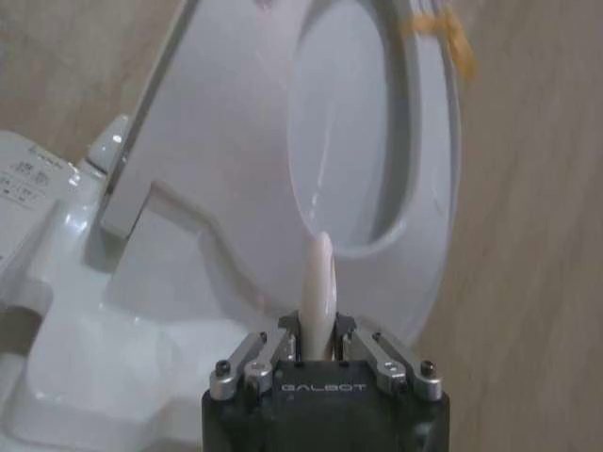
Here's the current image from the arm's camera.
> Determine whether the surface at (512, 182) is located at a distance greater than 10 inches from the camera.
Yes
> Estimate the camera's range to the surface at (448, 71).
Around 18.6 inches
> Of the surface at (117, 99) and the surface at (28, 150), is the latter farther from the camera?
No
> In this picture, how far from the camera is the surface at (288, 296)?
Around 13.5 inches
> what is distance between the surface at (512, 182) and the surface at (448, 71)
Around 13.6 inches
> Which is nearer in depth, the surface at (587, 238) or the surface at (22, 252)?
The surface at (22, 252)
> Compute the norm of the vector from the surface at (288, 296) to the surface at (28, 150).
Around 11.1 inches
